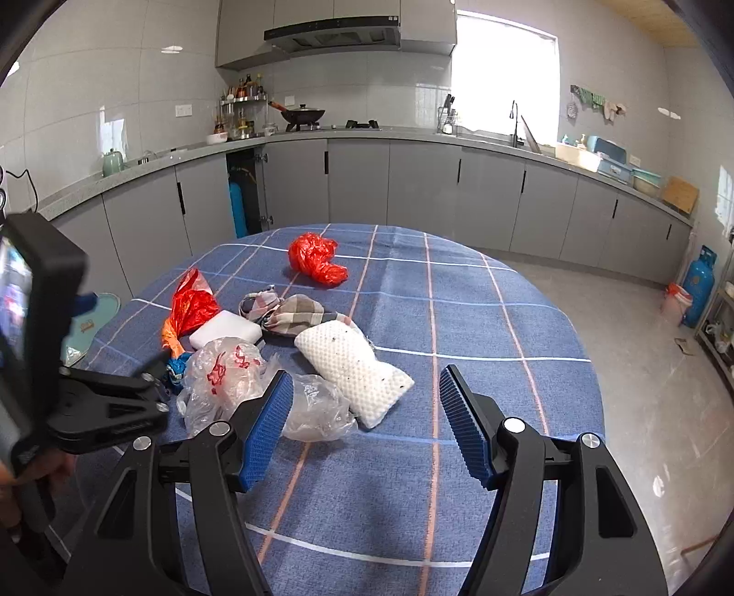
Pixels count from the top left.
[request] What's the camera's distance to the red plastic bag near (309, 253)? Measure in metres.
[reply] 0.352 metres.
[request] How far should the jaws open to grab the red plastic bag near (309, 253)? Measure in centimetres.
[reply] 8.5 centimetres.
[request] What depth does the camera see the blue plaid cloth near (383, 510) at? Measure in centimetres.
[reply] 13.6 centimetres.
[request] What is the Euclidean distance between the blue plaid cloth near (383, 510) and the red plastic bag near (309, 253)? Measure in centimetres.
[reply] 29.6 centimetres.
